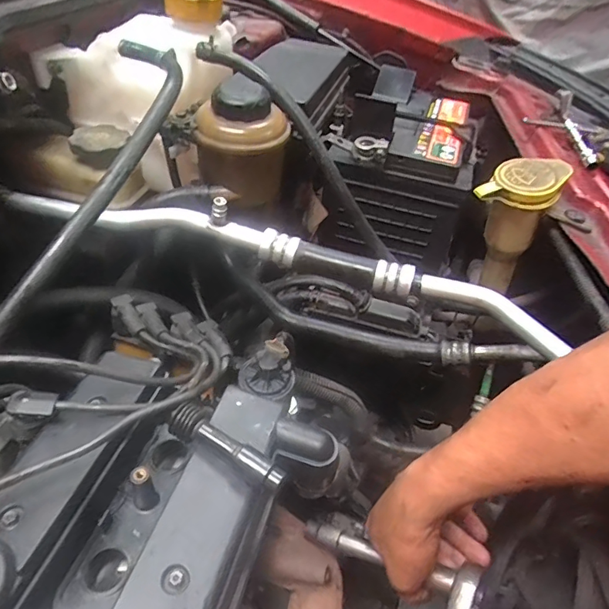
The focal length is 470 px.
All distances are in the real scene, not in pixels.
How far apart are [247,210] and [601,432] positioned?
0.403m

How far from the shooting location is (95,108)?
0.512 metres

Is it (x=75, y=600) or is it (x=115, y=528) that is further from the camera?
(x=115, y=528)

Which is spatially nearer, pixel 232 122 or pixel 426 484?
pixel 426 484

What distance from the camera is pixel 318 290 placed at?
1.818 feet

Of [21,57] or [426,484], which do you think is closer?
[426,484]

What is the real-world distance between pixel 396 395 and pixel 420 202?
17.03 inches

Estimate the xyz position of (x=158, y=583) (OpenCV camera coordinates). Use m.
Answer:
(-0.090, 0.172, 0.288)

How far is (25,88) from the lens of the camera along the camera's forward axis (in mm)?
461

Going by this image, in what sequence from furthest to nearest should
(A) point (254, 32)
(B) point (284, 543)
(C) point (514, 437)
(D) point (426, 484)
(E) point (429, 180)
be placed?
(A) point (254, 32), (E) point (429, 180), (B) point (284, 543), (D) point (426, 484), (C) point (514, 437)

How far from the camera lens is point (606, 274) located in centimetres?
39.8

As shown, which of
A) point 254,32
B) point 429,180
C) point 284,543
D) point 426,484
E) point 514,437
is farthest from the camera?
point 254,32

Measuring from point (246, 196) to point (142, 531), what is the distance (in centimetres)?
34.0

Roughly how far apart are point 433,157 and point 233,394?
1.111 ft

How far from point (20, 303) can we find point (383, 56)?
0.637m

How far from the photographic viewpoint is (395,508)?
35.5 centimetres

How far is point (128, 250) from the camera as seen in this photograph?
1.913ft

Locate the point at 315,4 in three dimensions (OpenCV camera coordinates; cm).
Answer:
(1.7, -45.8, 71.1)

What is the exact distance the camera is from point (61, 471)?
1.077ft

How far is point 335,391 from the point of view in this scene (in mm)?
556

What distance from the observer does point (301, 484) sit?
40.0 cm

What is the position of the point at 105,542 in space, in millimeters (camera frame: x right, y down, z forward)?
(-149, 178, 350)

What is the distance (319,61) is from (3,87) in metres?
0.384
